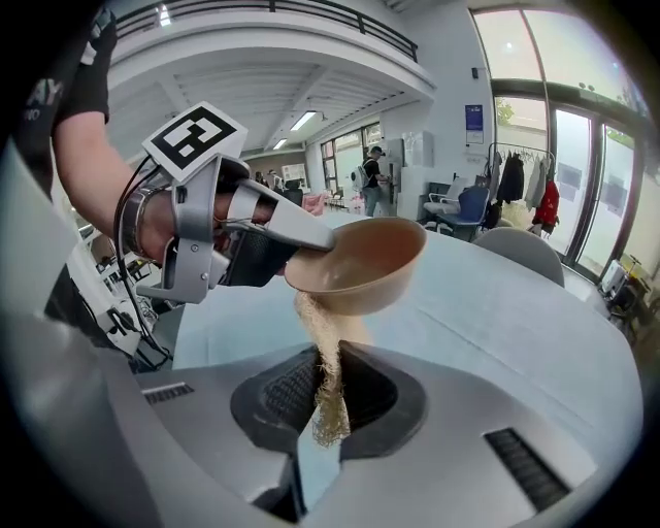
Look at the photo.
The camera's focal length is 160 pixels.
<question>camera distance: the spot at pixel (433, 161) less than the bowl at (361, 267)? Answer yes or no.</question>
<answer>no</answer>
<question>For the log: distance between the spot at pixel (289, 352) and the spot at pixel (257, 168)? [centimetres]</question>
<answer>~572.2 centimetres</answer>
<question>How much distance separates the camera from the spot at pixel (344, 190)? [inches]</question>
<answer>~174.0 inches</answer>
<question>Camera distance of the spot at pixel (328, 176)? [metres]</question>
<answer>~4.696 metres</answer>
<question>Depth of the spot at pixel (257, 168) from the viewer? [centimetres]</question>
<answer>~426.0 centimetres</answer>
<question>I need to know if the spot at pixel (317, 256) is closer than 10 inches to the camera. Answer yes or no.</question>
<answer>yes</answer>
